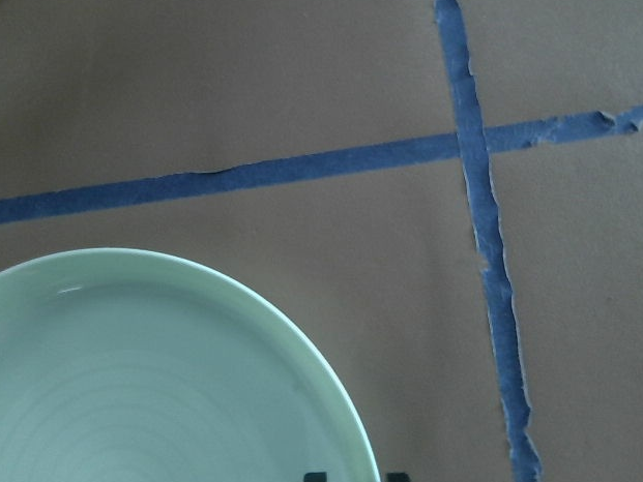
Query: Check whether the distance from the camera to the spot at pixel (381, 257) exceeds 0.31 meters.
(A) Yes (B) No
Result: B
